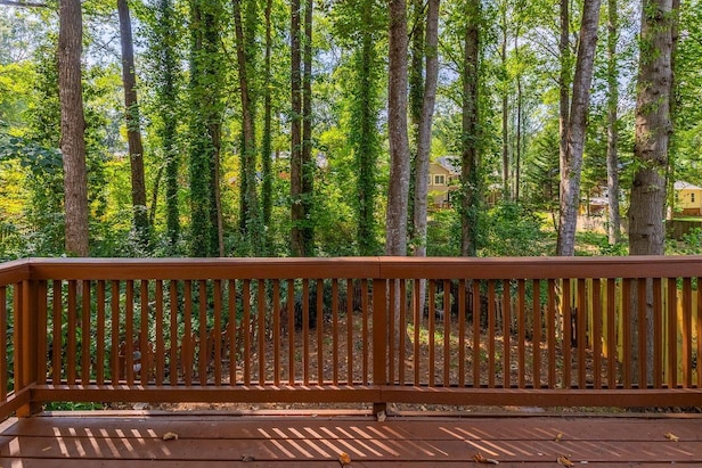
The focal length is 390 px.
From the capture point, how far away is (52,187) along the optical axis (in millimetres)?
9309

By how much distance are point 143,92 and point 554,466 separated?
13123 mm

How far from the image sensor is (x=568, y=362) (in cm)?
238

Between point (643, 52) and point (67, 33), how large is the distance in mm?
7810

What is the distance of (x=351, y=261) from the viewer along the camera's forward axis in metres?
2.37

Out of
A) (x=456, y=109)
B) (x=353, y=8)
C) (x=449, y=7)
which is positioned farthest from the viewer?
(x=456, y=109)

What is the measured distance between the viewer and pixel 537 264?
2301mm

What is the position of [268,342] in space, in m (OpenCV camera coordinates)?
(-1.52, 1.99, 7.26)

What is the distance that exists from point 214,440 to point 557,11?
44.5ft

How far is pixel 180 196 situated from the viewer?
1146 cm

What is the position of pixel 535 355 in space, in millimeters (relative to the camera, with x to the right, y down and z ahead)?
(1121, 742, 2382)

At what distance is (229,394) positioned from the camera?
2414 millimetres

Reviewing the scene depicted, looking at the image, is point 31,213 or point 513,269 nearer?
point 513,269

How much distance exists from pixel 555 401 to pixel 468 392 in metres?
0.52

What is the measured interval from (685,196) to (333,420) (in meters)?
36.7

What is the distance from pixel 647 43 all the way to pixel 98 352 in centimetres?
539

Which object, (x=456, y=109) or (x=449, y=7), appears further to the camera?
(x=456, y=109)

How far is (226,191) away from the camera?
42.6 ft

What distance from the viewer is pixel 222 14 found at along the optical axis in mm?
8000

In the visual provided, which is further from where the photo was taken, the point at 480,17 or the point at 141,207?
the point at 141,207

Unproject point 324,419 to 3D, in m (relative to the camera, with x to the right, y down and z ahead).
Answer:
(-0.16, 1.12, 2.39)

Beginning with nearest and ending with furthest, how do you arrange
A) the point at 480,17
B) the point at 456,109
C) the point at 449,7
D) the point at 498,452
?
the point at 498,452 < the point at 480,17 < the point at 449,7 < the point at 456,109

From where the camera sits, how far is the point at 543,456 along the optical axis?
203 cm
